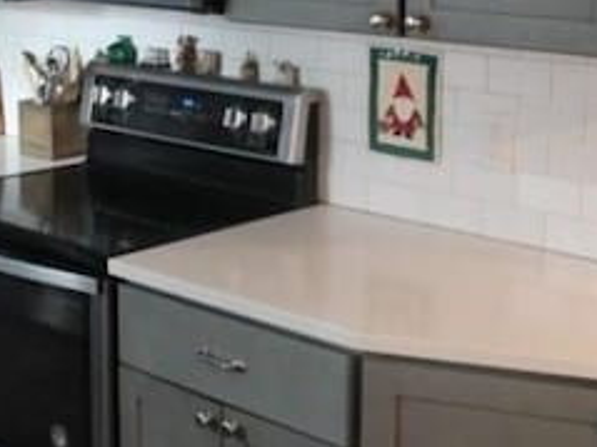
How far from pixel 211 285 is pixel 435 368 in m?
0.47

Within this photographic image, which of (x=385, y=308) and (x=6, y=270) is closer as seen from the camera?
(x=385, y=308)

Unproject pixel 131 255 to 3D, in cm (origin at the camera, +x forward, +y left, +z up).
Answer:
(257, 32, -6)

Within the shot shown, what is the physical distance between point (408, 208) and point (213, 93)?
1.75 feet

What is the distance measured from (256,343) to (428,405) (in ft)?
1.09

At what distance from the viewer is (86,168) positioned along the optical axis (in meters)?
3.33

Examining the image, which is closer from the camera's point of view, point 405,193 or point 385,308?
point 385,308

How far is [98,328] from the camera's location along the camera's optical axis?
2605 mm

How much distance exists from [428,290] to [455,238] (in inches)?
14.8

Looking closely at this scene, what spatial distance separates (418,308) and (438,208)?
56 centimetres

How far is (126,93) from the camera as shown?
3222 millimetres

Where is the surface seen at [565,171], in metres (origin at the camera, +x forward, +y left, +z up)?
(2.61, -0.51, 0.10)

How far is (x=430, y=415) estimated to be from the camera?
2.17 metres

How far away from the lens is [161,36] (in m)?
3.31

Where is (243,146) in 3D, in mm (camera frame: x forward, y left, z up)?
(3004, 124, 175)

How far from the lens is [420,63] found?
9.10 feet

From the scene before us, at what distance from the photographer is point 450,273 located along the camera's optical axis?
2500mm

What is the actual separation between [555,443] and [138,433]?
863 mm

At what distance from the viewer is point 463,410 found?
215 cm

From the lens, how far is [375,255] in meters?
2.60
